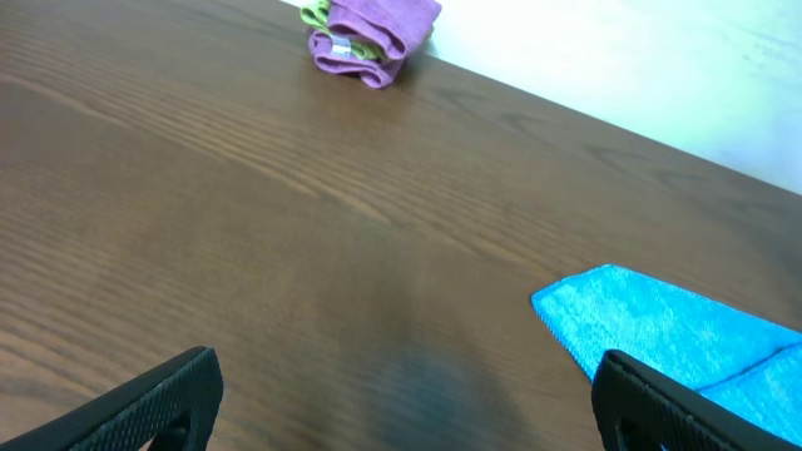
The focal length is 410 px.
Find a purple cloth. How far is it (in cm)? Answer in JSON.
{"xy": [389, 23], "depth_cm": 41.3}
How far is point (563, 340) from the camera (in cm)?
29.0
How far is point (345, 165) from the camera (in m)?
0.36
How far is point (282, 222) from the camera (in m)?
0.30
